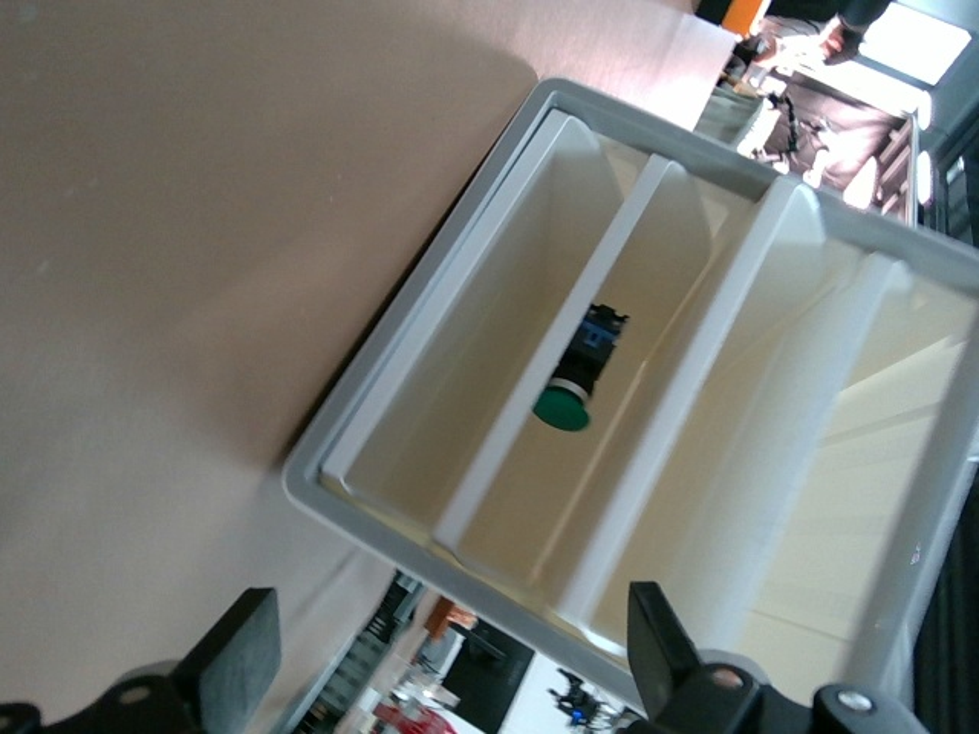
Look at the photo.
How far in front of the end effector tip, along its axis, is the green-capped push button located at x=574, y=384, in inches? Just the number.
7.4
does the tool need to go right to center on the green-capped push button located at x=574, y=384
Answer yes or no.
yes
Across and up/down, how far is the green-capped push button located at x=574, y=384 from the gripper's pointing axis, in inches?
2.2 right, 1.6 up
